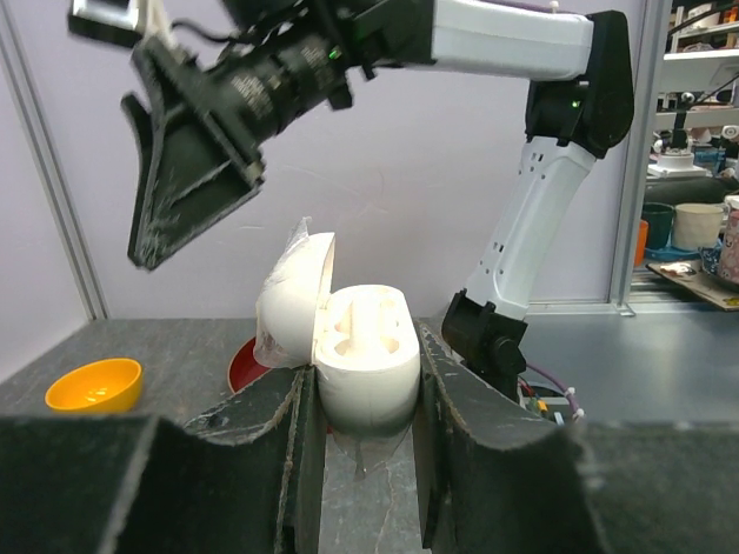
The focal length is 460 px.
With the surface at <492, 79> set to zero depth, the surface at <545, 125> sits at -9.5 inches.
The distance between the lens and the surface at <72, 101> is 32.0 inches.
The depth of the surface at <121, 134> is 32.4 inches.
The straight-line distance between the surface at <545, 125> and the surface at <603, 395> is 13.7 inches.
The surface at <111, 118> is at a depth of 32.1 inches.
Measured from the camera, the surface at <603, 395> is 22.9 inches away.
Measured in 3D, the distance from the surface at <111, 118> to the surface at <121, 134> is 1.2 inches.
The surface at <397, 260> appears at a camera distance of 33.2 inches.
